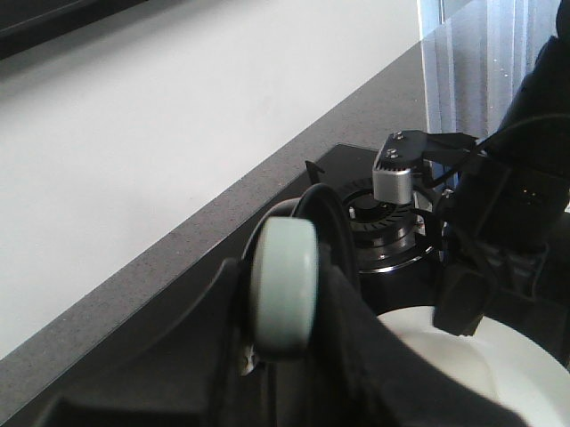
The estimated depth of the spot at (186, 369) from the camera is 7 centimeters.
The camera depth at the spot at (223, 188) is 73 centimeters.
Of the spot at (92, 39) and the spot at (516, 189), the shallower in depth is the spot at (516, 189).
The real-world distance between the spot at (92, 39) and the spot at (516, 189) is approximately 48 centimeters.
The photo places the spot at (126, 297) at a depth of 57 centimeters.
